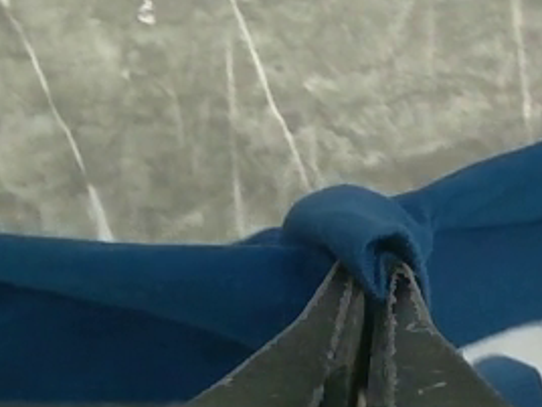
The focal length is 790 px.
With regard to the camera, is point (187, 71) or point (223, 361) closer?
point (223, 361)

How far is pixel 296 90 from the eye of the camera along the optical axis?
1.276 ft

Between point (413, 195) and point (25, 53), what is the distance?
7.53 inches

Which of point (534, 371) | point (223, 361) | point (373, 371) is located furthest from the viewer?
point (534, 371)

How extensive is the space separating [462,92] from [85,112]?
21.7 centimetres

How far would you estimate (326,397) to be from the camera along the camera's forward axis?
8.4cm

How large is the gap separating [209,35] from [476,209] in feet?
0.540

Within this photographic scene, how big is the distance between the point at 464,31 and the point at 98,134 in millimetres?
235

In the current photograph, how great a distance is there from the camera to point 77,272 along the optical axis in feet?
0.914

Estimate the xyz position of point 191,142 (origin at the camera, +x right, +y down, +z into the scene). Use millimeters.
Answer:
(-33, -27, 354)

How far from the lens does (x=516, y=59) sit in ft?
1.573

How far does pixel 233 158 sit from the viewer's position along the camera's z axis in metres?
0.363

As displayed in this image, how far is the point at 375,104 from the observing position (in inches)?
16.23

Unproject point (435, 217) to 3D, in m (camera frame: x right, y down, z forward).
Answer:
(0.085, 0.007, 0.403)

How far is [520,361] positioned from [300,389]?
361 millimetres

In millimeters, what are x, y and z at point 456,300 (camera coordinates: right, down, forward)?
(96, 50, 403)

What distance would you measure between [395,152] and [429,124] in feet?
0.108

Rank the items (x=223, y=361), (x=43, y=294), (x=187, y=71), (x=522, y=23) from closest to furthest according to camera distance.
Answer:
(x=43, y=294) → (x=223, y=361) → (x=187, y=71) → (x=522, y=23)

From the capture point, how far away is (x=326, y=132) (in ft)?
1.285

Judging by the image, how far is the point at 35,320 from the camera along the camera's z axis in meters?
0.306

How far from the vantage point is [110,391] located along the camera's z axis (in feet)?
1.030

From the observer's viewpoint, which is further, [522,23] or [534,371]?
[522,23]
